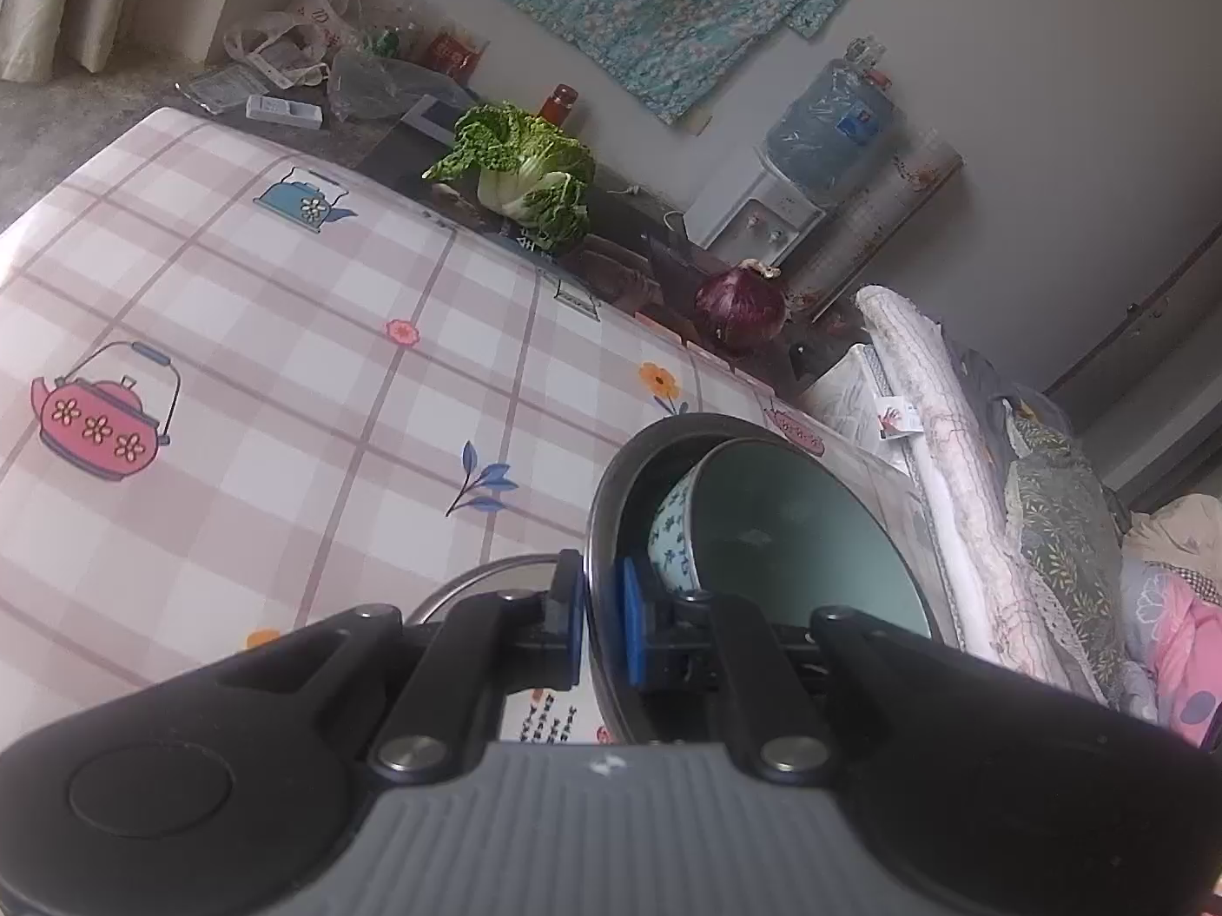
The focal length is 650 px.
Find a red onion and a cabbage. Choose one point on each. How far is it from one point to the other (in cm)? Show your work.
Red onion: pixel (741, 308), depth: about 65.9 cm
Cabbage: pixel (534, 171), depth: about 57.3 cm
Offset in the image plane: about 23.8 cm
Depth offset = 65.9 - 57.3 = 8.6 cm
Distance = sqrt(offset in the image plane^2 + depth offset^2) = sqrt(23.8^2 + 8.6^2) = 25.3 cm
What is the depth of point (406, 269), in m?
0.409
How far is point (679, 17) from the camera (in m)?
1.674
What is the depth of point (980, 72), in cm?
164.0
